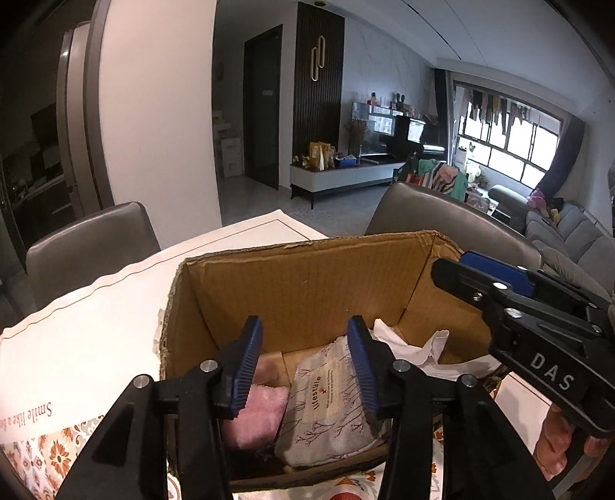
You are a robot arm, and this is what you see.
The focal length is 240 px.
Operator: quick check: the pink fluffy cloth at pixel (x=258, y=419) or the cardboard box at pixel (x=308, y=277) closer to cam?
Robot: pink fluffy cloth
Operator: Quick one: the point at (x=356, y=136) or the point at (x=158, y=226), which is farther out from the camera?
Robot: point at (x=356, y=136)
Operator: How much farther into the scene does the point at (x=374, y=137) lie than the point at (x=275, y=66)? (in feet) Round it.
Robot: 3
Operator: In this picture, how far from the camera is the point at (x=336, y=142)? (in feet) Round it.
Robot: 8
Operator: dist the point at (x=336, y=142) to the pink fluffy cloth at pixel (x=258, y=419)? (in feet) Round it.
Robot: 9
